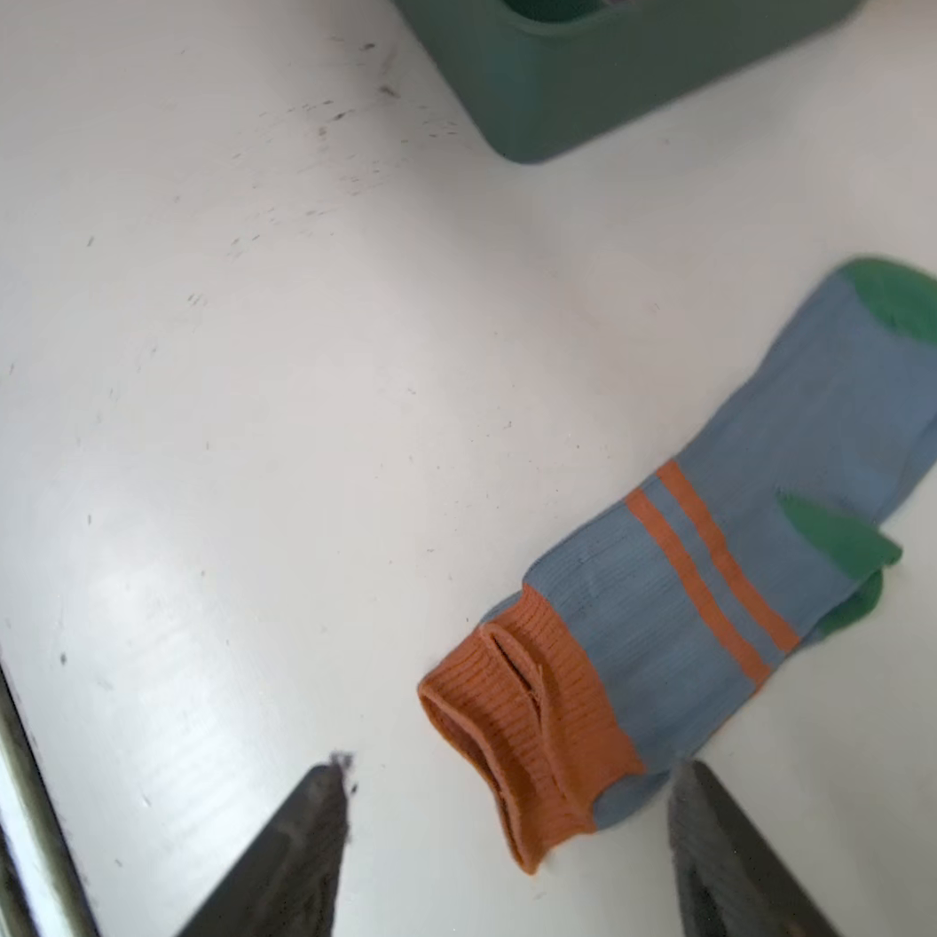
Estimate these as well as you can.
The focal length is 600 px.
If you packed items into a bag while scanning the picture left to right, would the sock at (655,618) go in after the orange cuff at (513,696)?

yes

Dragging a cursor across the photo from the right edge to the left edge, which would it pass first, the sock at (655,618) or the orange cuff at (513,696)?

the sock

